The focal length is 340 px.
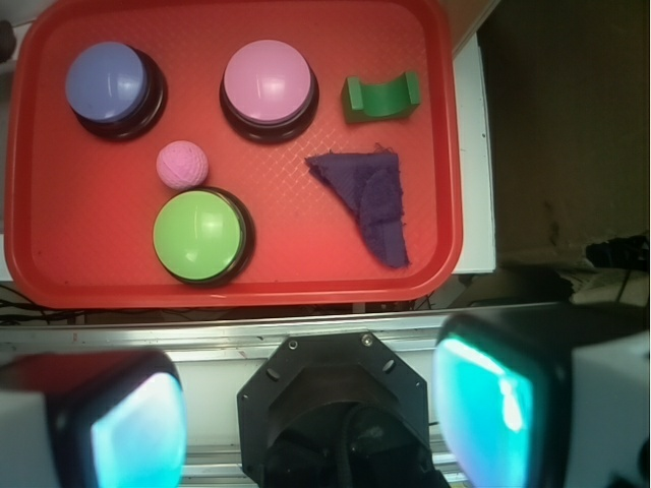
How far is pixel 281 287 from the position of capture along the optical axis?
28.6 centimetres

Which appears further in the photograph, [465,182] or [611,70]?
[465,182]

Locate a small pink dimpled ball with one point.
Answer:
[184,166]

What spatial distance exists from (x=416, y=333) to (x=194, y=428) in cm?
20.4

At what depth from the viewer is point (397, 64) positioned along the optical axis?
0.980 feet

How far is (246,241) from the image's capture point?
0.882 ft

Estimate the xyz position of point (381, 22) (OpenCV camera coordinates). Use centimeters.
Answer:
(6.8, -21.0, 30.0)

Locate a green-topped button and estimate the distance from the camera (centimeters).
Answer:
(200, 234), 25.8 centimeters

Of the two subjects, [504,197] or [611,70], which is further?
[504,197]

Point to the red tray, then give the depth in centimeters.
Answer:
[61,276], 28.9 centimeters

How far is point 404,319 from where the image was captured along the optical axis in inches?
10.75

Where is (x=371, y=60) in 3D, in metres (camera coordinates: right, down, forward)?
(0.057, -0.171, 0.298)

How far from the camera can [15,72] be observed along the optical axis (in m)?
0.285

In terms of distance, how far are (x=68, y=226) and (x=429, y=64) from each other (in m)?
0.359

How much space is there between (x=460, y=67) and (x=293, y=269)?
0.803ft

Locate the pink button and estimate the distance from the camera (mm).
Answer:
(267,82), 260 mm

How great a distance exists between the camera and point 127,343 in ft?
0.907

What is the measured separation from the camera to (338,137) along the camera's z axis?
0.964ft

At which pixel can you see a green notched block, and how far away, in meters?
(381,97), 0.281 meters

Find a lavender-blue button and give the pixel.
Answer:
[107, 82]

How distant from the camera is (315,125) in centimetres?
29.4

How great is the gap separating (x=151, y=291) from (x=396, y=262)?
0.690 feet
